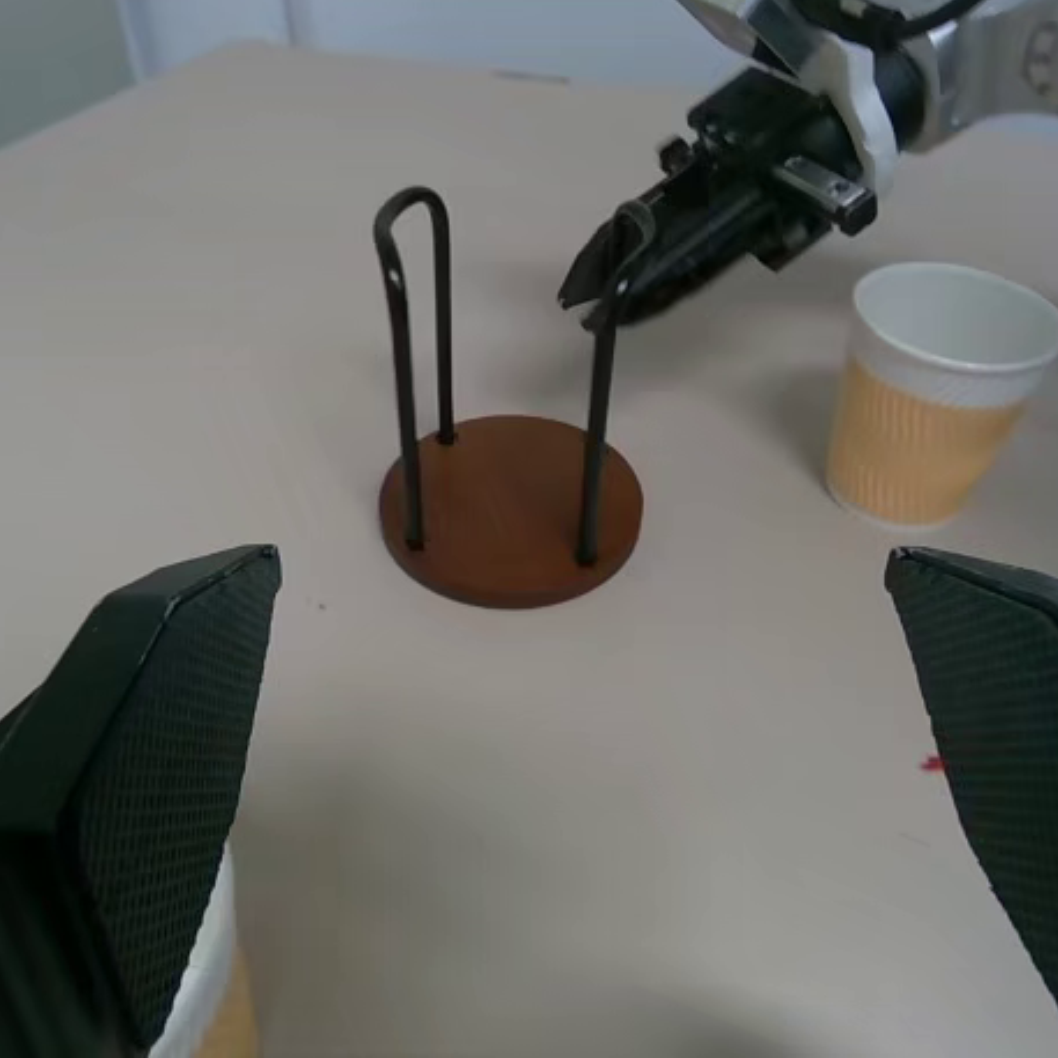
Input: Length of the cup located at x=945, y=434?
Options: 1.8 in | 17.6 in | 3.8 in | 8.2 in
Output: 3.8 in
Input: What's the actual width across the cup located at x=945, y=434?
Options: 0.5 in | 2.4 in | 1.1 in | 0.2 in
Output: 2.4 in
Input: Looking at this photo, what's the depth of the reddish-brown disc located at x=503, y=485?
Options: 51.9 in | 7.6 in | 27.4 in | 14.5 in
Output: 14.5 in
